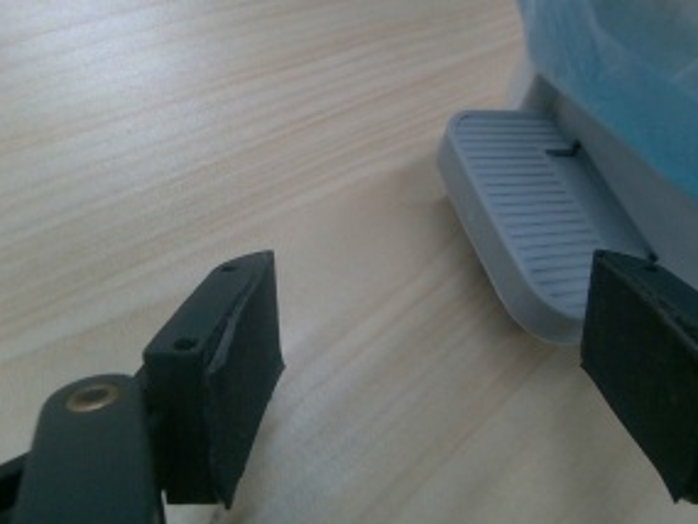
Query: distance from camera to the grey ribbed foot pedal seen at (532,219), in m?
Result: 0.141m
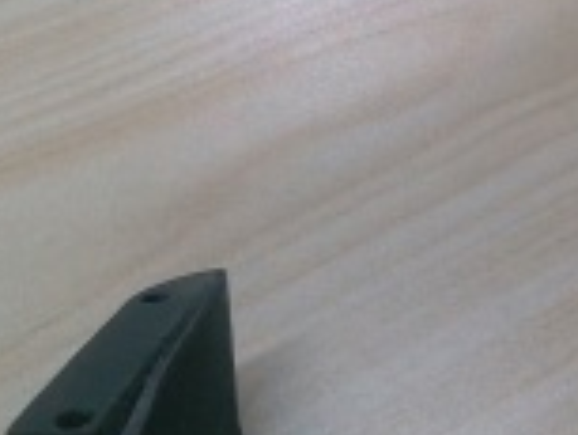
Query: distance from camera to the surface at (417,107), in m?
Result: 0.144m
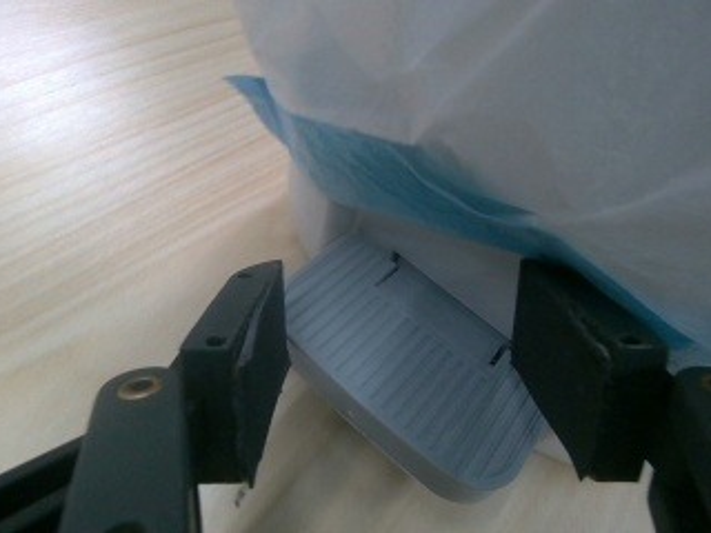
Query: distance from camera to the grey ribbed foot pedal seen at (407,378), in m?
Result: 0.102m
